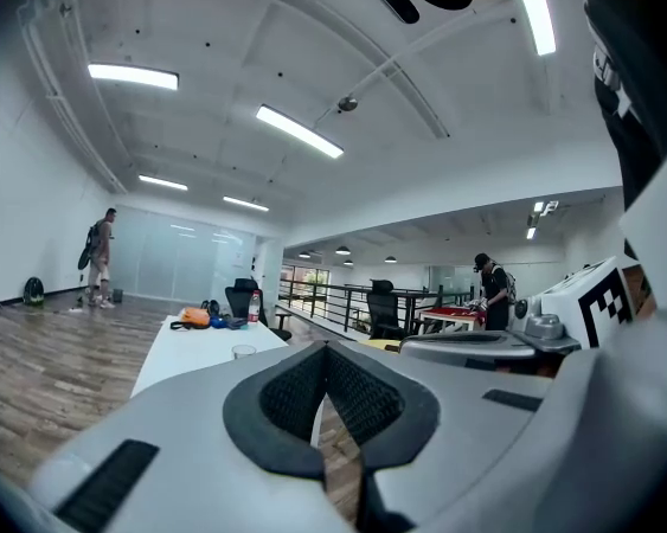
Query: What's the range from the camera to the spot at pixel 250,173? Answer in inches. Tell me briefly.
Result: The spot at pixel 250,173 sits 168.8 inches from the camera.
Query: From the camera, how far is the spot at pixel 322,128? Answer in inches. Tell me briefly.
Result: The depth of the spot at pixel 322,128 is 106.3 inches.
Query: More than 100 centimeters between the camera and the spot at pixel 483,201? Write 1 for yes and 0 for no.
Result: 1
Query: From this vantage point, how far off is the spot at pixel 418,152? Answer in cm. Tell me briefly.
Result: The estimated depth of the spot at pixel 418,152 from the camera is 257.2 centimeters.
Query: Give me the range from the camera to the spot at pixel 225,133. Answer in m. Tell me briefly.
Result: The spot at pixel 225,133 sits 2.759 meters from the camera.
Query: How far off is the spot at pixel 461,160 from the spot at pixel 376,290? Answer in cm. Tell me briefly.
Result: Going straight from the spot at pixel 376,290 to the spot at pixel 461,160 covers 227.5 centimeters.
